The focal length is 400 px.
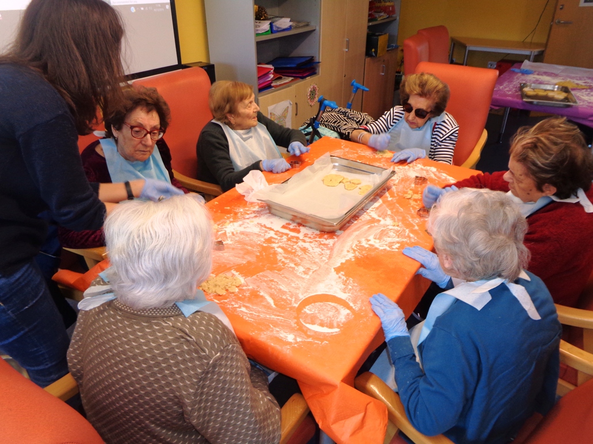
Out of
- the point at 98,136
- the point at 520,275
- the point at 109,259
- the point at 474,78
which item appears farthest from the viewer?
the point at 474,78

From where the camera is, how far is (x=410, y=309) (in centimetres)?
142

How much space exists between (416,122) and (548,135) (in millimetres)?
1072

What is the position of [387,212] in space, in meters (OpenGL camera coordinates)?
(0.39, 0.04, -1.72)

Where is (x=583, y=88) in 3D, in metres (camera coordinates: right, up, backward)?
(2.38, 1.11, -3.29)

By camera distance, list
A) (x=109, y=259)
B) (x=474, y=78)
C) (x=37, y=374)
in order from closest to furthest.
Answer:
1. (x=109, y=259)
2. (x=37, y=374)
3. (x=474, y=78)

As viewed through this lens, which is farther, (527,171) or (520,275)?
(527,171)

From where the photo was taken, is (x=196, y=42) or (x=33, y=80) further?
(x=196, y=42)

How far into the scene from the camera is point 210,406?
0.89m

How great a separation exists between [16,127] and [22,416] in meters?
0.73

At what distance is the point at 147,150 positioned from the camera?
1.89 metres

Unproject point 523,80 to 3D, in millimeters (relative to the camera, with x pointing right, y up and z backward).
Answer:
(2037, 1272, -3562)

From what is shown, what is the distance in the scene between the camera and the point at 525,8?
218 inches

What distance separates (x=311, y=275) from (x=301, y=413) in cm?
42

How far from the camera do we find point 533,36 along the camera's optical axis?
5.65 meters

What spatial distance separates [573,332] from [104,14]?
199 cm

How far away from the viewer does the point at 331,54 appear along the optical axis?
3955mm

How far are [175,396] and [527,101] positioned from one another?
3.15 m

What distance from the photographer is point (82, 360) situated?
1038 millimetres

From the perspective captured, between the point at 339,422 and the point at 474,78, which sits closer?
the point at 339,422

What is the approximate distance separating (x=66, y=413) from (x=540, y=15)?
6890mm

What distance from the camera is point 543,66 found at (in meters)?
4.07

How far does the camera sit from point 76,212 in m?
1.19
